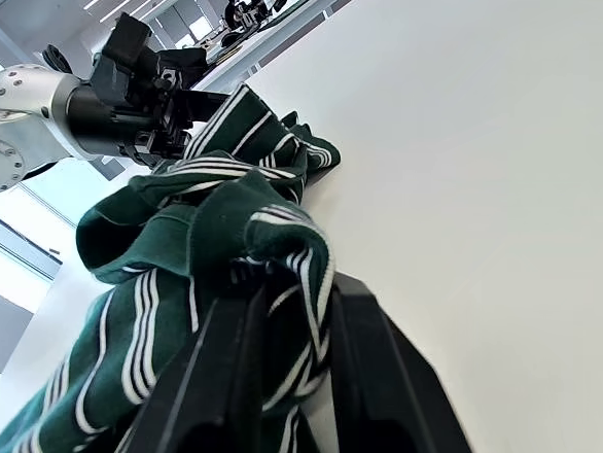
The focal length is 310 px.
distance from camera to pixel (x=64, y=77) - 27cm.
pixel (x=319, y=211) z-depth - 20cm.
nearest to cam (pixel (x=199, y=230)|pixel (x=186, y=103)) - Pixel (x=199, y=230).
